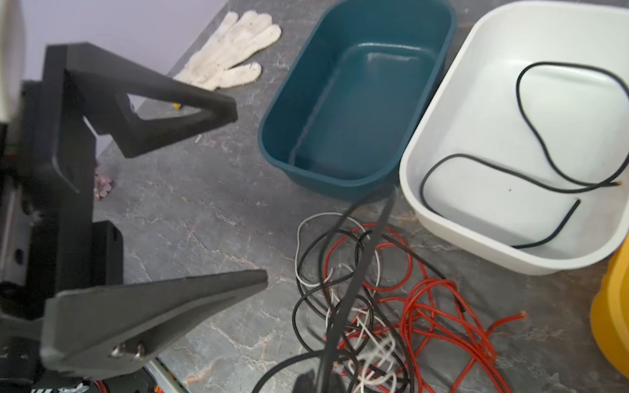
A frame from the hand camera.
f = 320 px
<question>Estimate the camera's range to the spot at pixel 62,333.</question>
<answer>0.104 metres</answer>
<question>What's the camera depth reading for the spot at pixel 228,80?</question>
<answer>0.517 metres</answer>
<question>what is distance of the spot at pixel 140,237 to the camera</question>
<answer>0.438 metres</answer>
